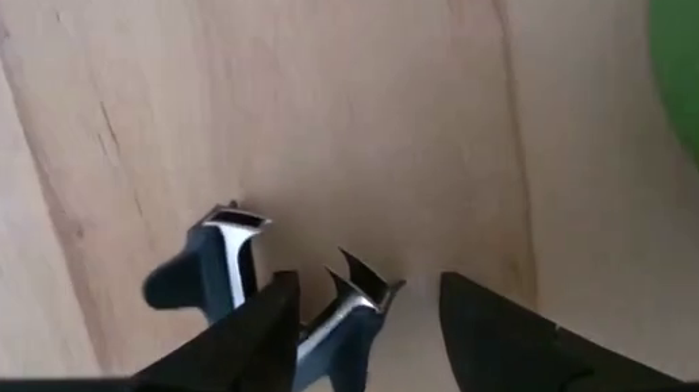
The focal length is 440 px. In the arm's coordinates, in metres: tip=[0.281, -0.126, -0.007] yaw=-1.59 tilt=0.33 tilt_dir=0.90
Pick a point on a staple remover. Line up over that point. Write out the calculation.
Staple remover: pixel (351, 330)
Where the gripper would land: (373, 295)
Gap right in the picture ~ -0.005 m
Gap up in the picture ~ -0.006 m
Picture right, in the arm's axes = (cos(yaw), sin(yaw)) = (cos(-1.59), sin(-1.59)) = (-0.019, -1.000)
Picture up, in the arm's axes = (-sin(yaw), cos(yaw)) = (1.000, -0.019)
Move = gap right * picture right + gap up * picture up = -0.005 * (-0.019, -1.000) + (-0.006) * (1.000, -0.019) = (-0.006, 0.005) m
New position = tip + move = (0.281, -0.126) + (-0.006, 0.005) = (0.275, -0.121) m
Length of the move = sqrt((-0.006)**2 + 0.005**2) = 0.008 m
Lined up to begin with (within 0.02 m)? 0.008 < 0.02, so yes
